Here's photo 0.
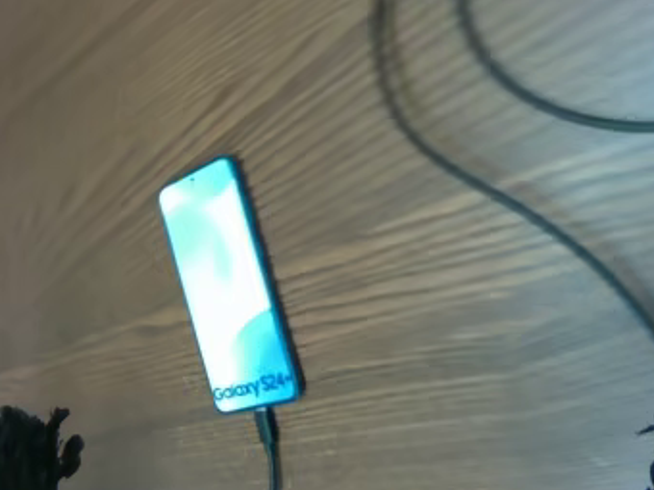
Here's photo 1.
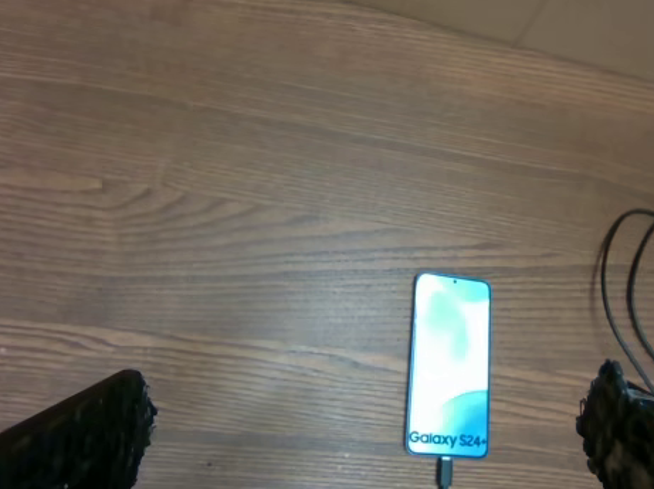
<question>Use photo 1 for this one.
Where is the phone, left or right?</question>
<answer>Right.</answer>
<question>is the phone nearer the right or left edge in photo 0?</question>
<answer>Left.</answer>
